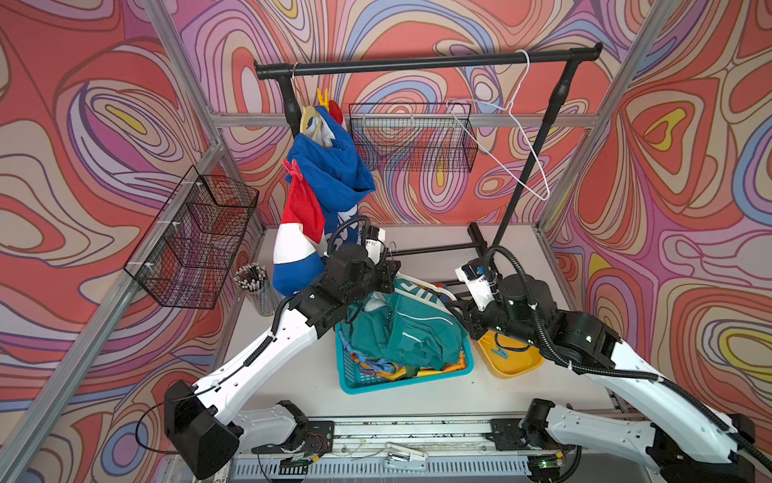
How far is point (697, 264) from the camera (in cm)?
63.1
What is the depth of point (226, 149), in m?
0.963
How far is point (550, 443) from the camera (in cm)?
65.6
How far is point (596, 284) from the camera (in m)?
0.944
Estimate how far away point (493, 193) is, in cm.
114.5
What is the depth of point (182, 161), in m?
0.806
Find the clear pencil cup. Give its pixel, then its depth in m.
(251, 280), 0.839 m
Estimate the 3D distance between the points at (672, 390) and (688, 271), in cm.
38.6
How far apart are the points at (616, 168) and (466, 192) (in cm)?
46.5
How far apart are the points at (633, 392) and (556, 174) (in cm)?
86.7
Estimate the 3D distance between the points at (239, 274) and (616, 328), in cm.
111.1
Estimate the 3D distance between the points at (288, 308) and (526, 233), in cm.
106.0
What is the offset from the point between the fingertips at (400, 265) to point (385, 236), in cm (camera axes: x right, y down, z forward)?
-3.7, -6.7, -7.1
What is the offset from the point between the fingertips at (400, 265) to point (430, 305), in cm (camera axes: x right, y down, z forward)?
6.8, 9.3, -2.7
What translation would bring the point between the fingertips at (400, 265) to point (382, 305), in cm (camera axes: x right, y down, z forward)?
-4.5, 11.4, 8.8
